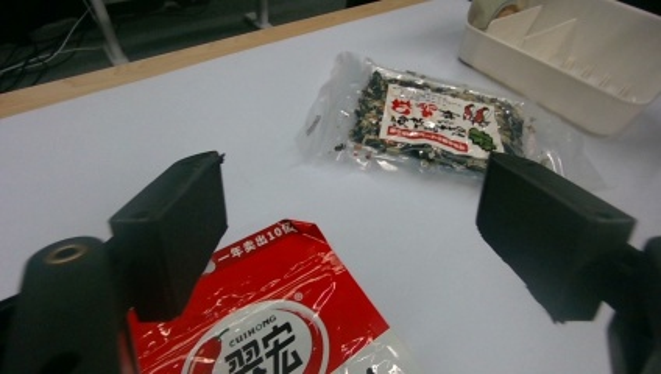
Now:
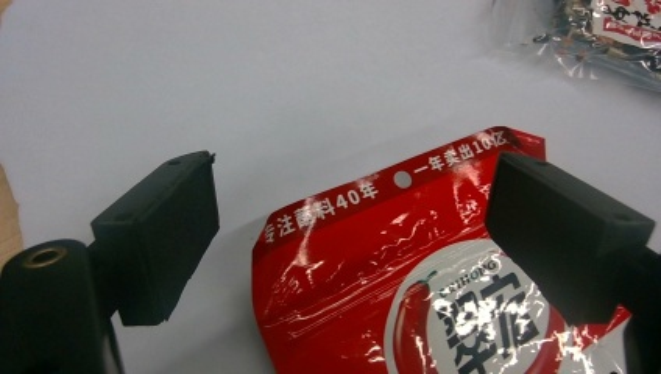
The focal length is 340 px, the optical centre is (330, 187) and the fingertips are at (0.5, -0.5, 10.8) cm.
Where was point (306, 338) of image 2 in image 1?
out of view
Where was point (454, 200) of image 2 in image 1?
[249, 276]
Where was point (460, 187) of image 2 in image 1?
[254, 267]
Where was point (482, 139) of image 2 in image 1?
[275, 229]
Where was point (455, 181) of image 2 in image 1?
[251, 263]
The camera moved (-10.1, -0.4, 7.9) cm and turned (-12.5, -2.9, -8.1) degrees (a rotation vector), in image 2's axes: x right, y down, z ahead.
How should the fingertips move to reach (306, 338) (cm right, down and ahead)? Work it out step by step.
Same point in image 1: out of view, so can't triangulate
Depth ≈ 11.5 cm
Right of the camera = (x - centre x) · depth / focal length = (306 - 330) · 11.5 / 340 = -0.8 cm
Down from the camera = (y - centre y) · depth / focal length = (338 - 187) · 11.5 / 340 = 5.1 cm
From the fingertips = (right, down, depth) - fingertips = (-0.8, 5.1, 11.5) - (0.5, -0.5, 10.8) = (-1.3, 5.6, 0.7) cm
Between the fingers? no
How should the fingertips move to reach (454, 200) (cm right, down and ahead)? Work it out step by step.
Same point in image 1: (249, 276)
Lens distortion: small
Corrected for the turn = (249, 276) rotated by (12.5, 2.9, 8.1) degrees = (263, 189)
Parallax in x = 263 - 454 = -191 px
Pixels from centre = 263 - 330 = -67 px
Depth = (focal length · move right - pixels from centre · move ahead) / parallax = (340 · (-10.1) - (-67) · 7.9) / (-191) = (-3434 - (-529.3)) / (-191) = -2904.7 / (-191) = 15.2 cm
Right of the camera = (x - centre x) · depth / focal length = (454 - 330) · 15.2 / 340 = 5.5 cm
Down from the camera = (y - centre y) · depth / focal length = (200 - 187) · 15.2 / 340 = 0.6 cm
From the fingertips = (right, down, depth) - fingertips = (5.5, 0.6, 15.2) - (0.5, -0.5, 10.8) = (5.0, 1.1, 4.4) cm
Between the fingers? no
